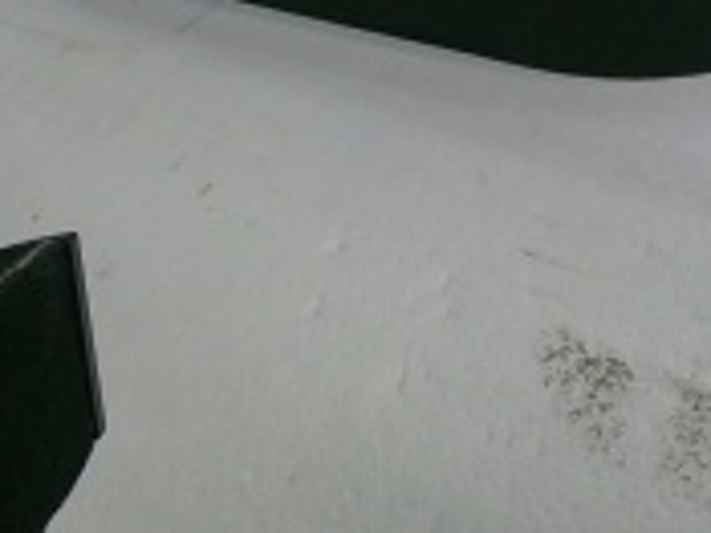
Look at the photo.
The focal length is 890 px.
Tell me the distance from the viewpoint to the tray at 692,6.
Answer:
21.1 cm
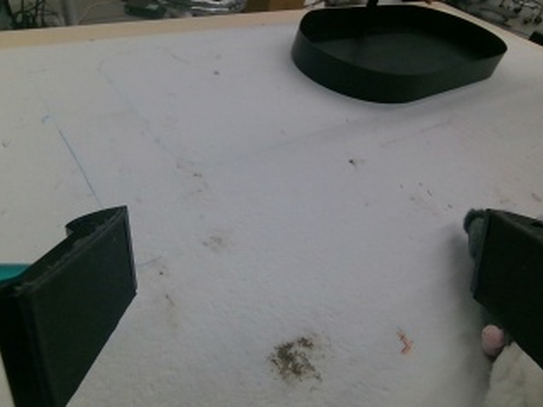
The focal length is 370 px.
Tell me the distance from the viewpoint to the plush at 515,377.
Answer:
15.0 cm
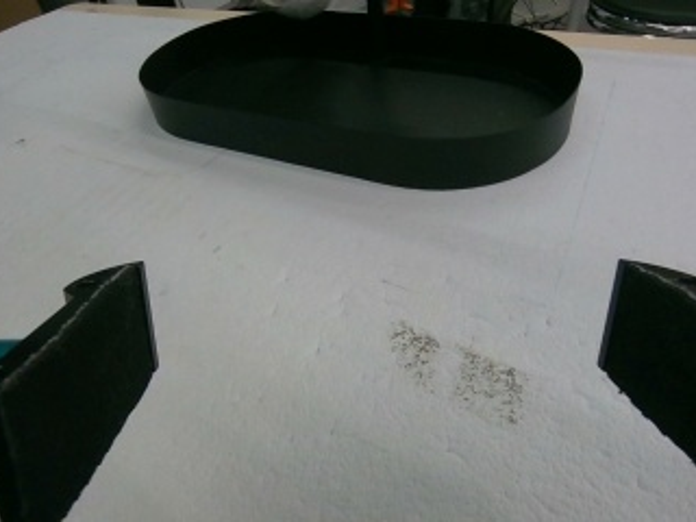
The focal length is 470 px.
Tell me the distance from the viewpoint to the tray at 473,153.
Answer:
22.8 cm
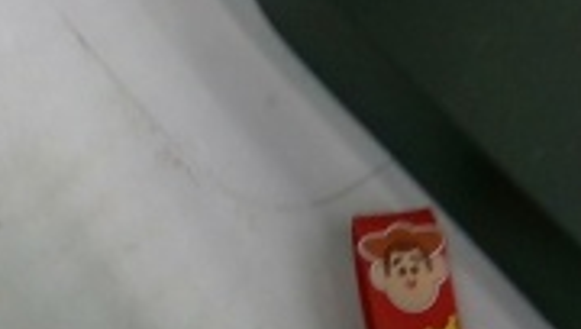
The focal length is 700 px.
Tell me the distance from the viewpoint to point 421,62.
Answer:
17.6 cm
